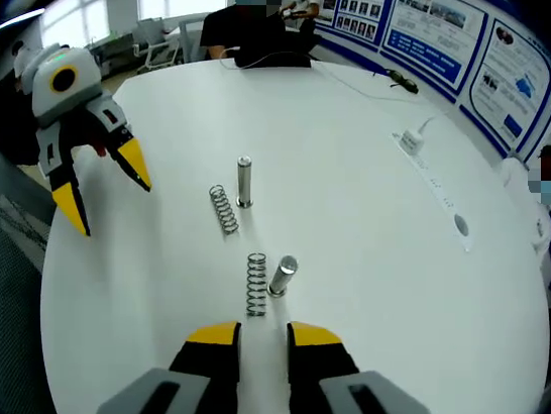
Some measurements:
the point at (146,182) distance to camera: 14.5 cm
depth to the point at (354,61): 233.9 cm
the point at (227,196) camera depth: 21.8 cm
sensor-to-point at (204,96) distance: 35.7 cm
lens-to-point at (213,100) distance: 34.8 cm
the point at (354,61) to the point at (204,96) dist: 299.8 cm
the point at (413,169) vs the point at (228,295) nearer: the point at (228,295)
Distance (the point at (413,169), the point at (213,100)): 37.2 cm
